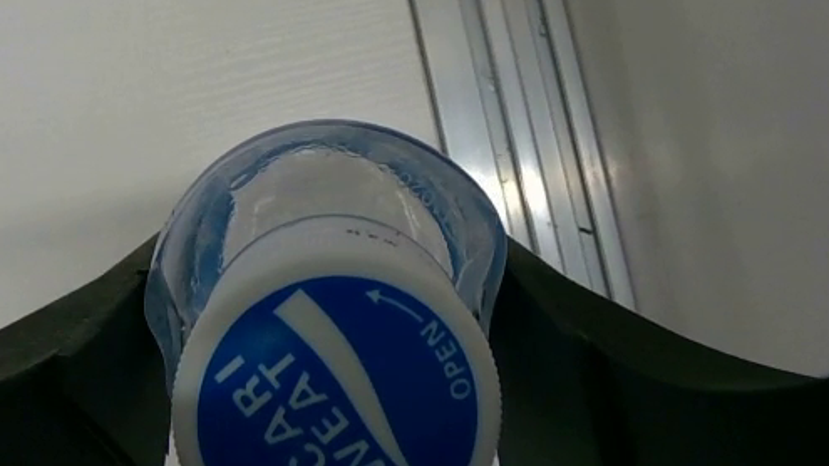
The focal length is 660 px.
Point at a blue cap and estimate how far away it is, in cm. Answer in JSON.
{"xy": [337, 391], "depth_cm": 7.5}
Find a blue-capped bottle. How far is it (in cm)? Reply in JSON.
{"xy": [325, 275], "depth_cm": 7.5}
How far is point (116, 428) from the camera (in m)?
0.096
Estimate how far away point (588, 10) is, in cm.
28.5
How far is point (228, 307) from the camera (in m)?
0.075
